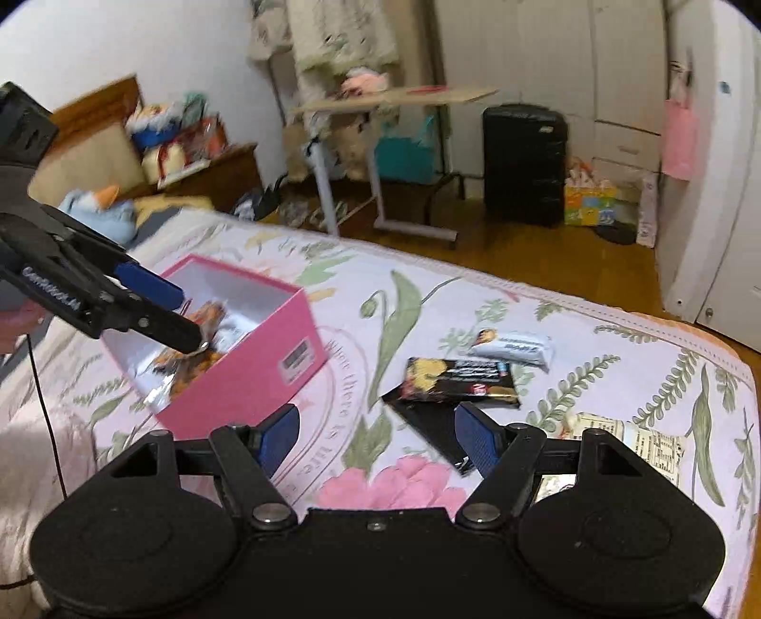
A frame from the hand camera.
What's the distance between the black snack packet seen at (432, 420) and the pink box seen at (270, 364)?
6.9 inches
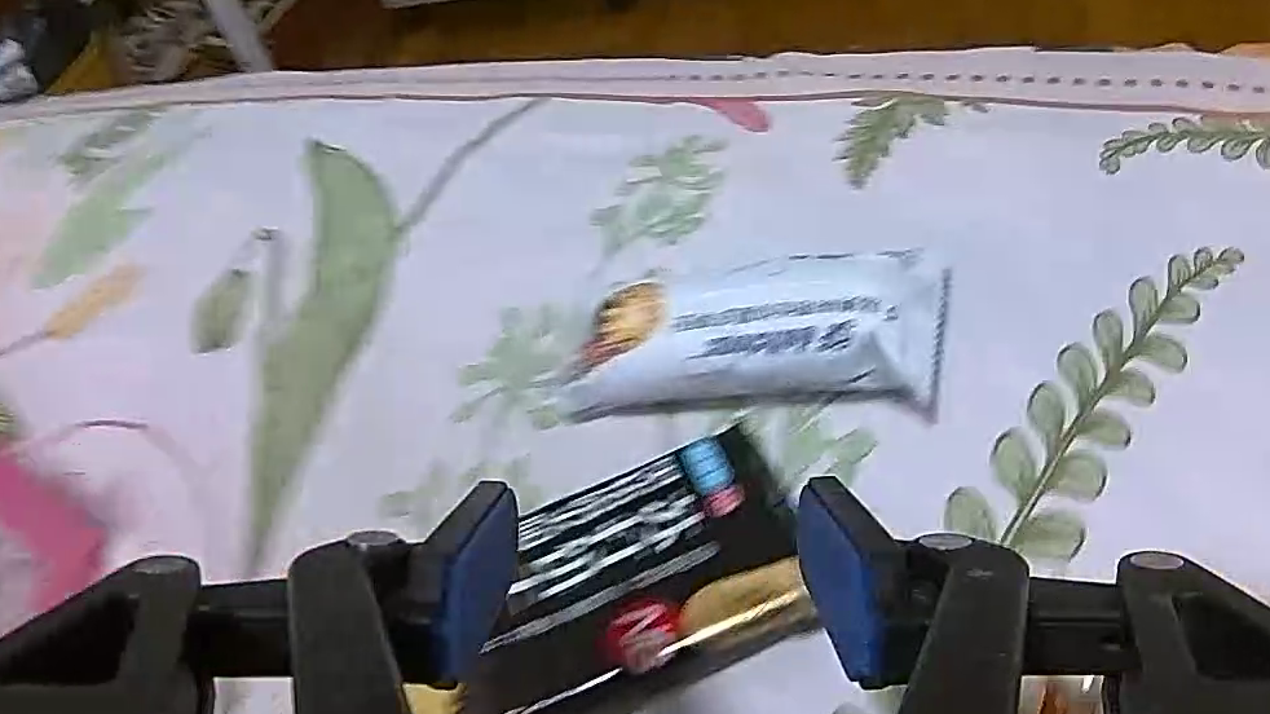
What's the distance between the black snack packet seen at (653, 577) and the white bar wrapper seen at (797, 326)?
2.8 inches
